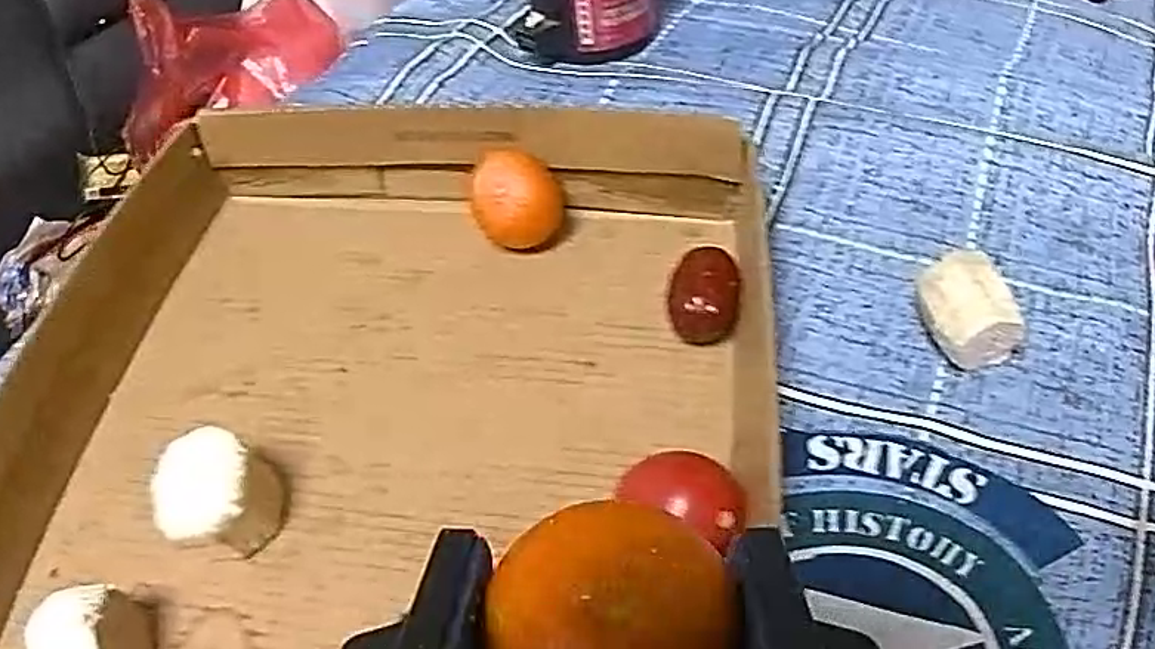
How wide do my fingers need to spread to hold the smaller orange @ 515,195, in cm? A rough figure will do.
My estimate is 3 cm.
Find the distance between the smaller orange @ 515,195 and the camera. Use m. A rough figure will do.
It's roughly 0.28 m from the lens.
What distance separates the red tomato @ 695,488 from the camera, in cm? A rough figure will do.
That's 20 cm.
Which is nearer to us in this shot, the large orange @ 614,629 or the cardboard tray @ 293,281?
Closer: the large orange
